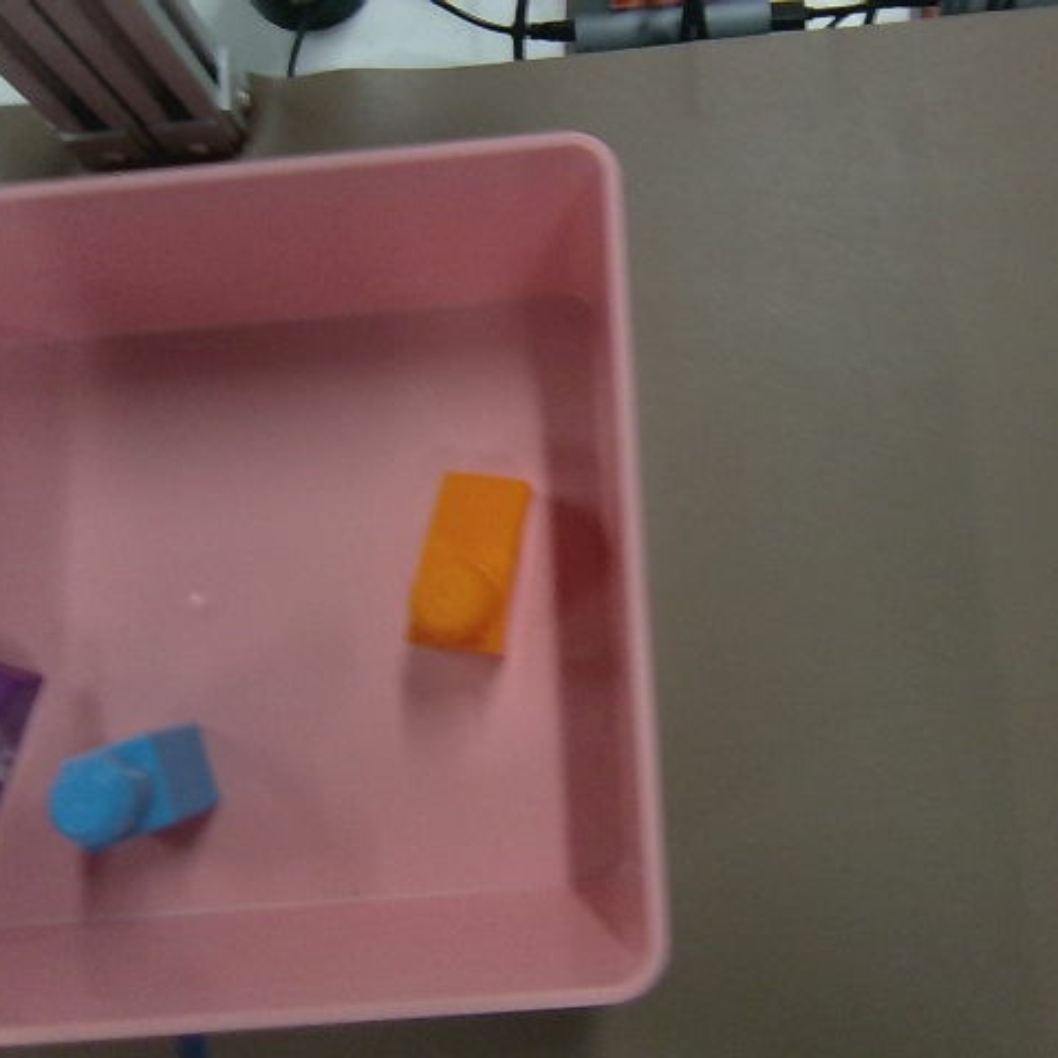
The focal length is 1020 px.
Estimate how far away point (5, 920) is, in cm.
36.6
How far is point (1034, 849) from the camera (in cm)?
35.9
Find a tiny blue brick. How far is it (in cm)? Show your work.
Position in the image: (144, 783)
Opposite edges: (50, 816), (207, 763)
Span in the image = sqrt((207 - 50)**2 + (816 - 763)**2) = 166 px
Real span ~ 5.7 cm
Distance = focal length * real span / span in the image = 1020 * 5.7 / 166 = 35.0 cm
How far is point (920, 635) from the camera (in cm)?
37.1
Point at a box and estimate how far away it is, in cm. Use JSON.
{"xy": [197, 386], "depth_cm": 39.3}
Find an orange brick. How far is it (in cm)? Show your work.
Position in the image: (461, 594)
Opposite edges: (421, 553), (514, 570)
Span in the image = sqrt((514 - 421)**2 + (570 - 553)**2) = 95 px
Real span ~ 3.2 cm
Distance = focal length * real span / span in the image = 1020 * 3.2 / 95 = 34.4 cm
